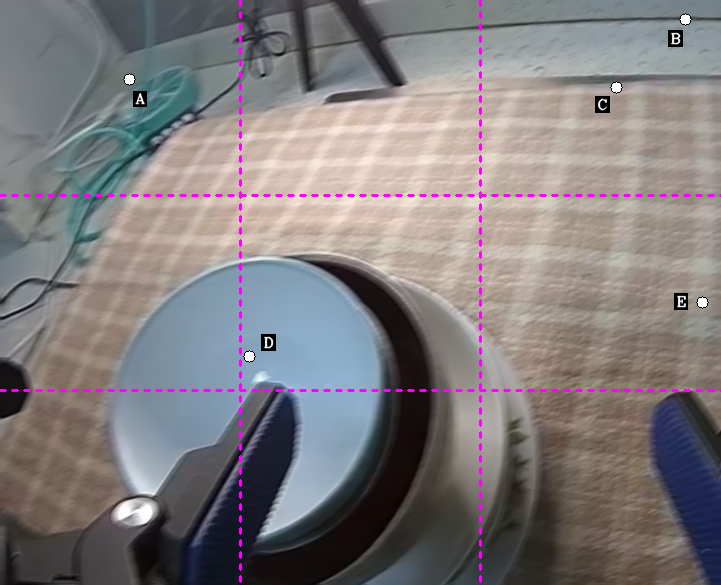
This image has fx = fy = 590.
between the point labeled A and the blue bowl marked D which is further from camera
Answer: The point labeled A.
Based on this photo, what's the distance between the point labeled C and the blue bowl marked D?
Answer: 338 mm.
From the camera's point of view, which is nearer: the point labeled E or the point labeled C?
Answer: The point labeled E.
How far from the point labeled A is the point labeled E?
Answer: 801 mm.
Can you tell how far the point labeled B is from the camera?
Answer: 447 mm.
